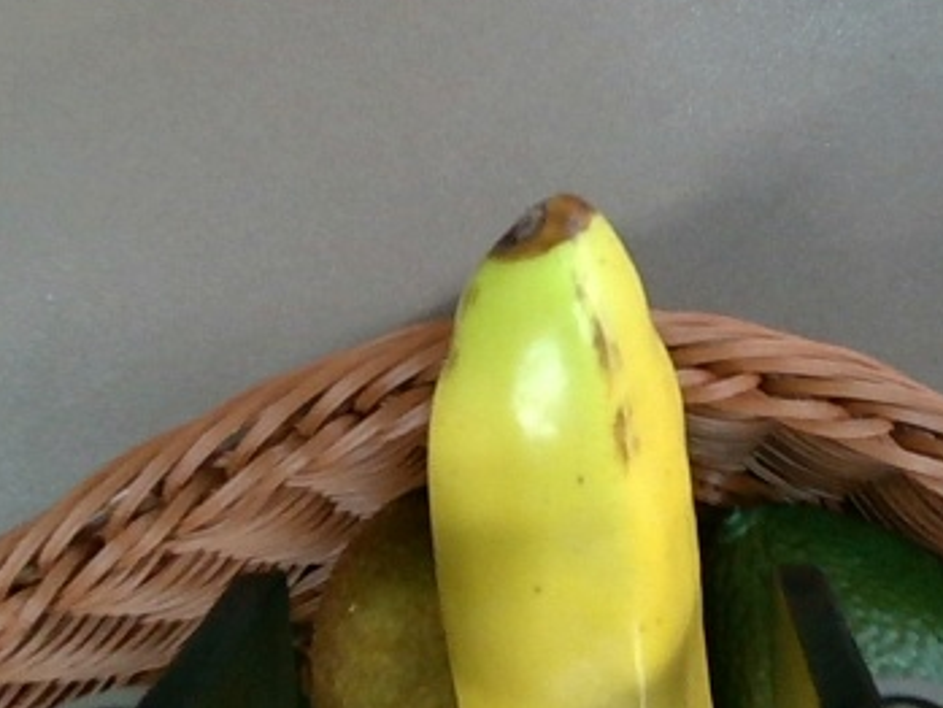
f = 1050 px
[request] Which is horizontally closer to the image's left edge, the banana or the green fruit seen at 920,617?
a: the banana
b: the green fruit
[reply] a
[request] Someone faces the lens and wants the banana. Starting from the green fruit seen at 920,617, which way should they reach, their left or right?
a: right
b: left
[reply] a
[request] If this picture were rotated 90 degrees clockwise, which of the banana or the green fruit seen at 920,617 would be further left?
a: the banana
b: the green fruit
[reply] b
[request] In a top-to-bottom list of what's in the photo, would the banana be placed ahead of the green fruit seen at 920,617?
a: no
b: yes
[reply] b
